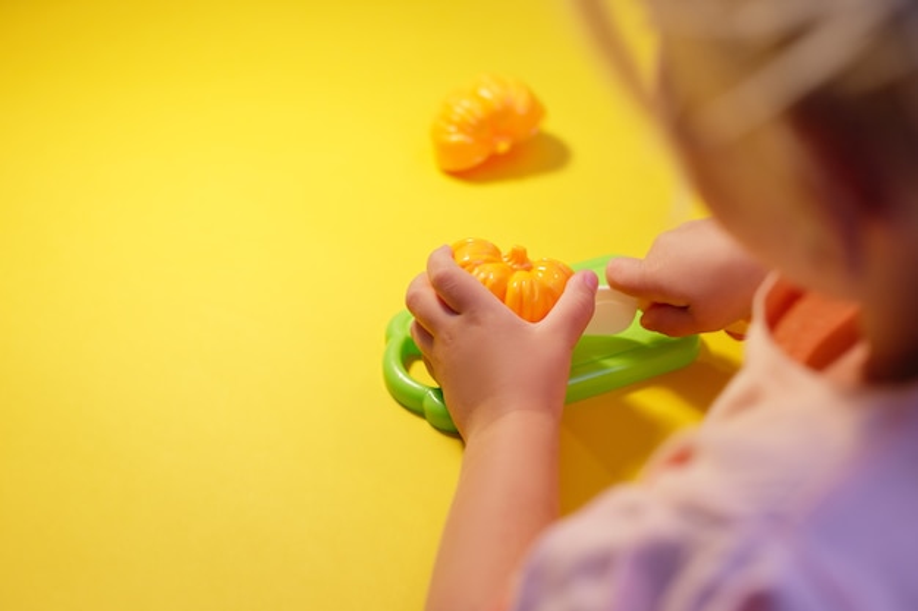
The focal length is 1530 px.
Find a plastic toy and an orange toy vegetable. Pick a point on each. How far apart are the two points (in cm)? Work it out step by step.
Plastic toy: at (585, 362), depth ≈ 64.8 cm
Orange toy vegetable: at (515, 276), depth ≈ 63.9 cm
Gap across the image ≈ 4.7 cm
Depth gap = 64.8 - 63.9 = 0.9 cm
Straight-line distance = √(gap across the image² + depth gap²) = √(4.7² + 0.9²) = 4.8 cm
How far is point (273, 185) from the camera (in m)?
0.77
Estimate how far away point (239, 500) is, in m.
0.61
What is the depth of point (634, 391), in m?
0.65
